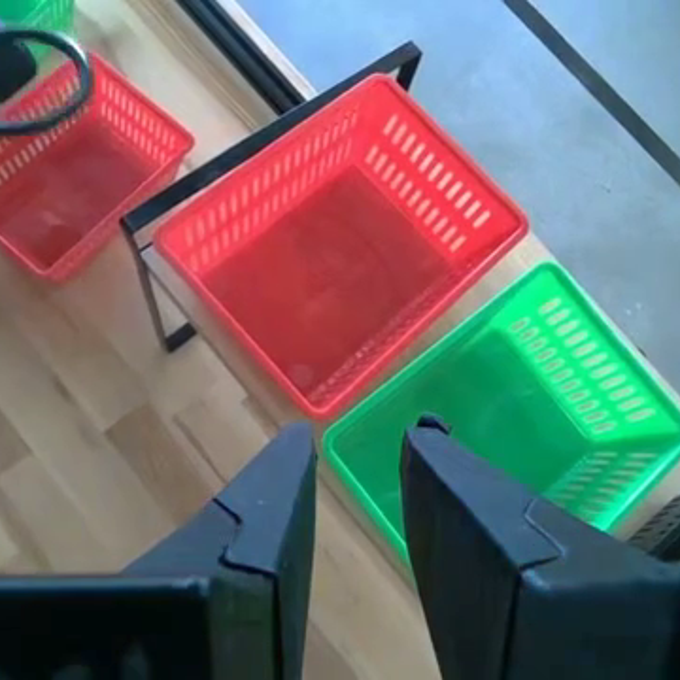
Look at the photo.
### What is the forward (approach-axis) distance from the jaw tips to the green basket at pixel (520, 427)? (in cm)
20.6 cm

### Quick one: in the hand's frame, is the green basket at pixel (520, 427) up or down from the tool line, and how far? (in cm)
10.8 cm down

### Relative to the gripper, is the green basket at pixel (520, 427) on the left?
no

